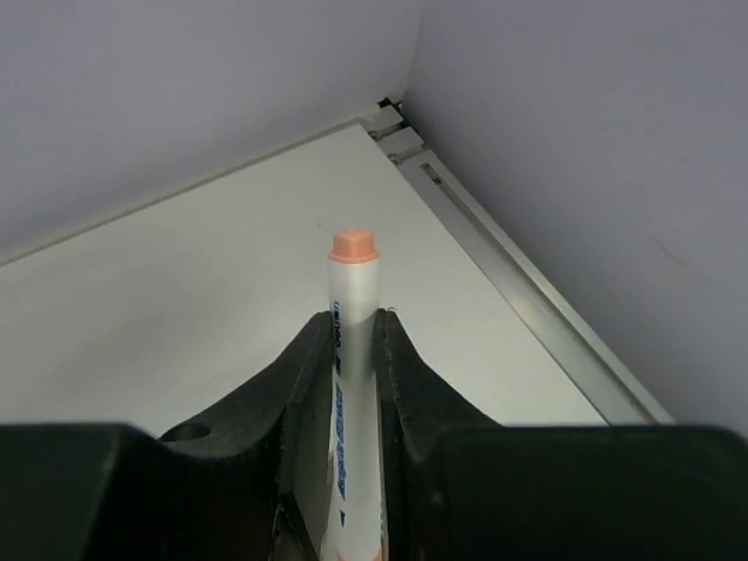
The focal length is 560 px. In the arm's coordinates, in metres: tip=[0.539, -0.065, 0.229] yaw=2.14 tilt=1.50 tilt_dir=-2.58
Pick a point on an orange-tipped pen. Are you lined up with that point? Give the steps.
Orange-tipped pen: at (351, 281)
Spot straight below the gripper: (355, 326)
Offset right in the picture ≈ -0.002 m
Offset up in the picture ≈ 0.002 m
Picture right, in the arm's axes = (cos(yaw), sin(yaw)) = (cos(2.14), sin(2.14)) = (-0.539, 0.842)
Picture up, in the arm's axes = (-sin(yaw), cos(yaw)) = (-0.842, -0.539)
Move = offset right * picture right + offset up * picture up = -0.002 * (-0.539, 0.842) + 0.002 * (-0.842, -0.539) = (-0.001, -0.003) m
Goal = tip + move = (0.539, -0.065) + (-0.001, -0.003) = (0.538, -0.068) m
Distance to move = sqrt((-0.001)^2 + (-0.003)^2) = 0.003 m
Lined up (within 0.02 m)? 0.003 < 0.02, so yes
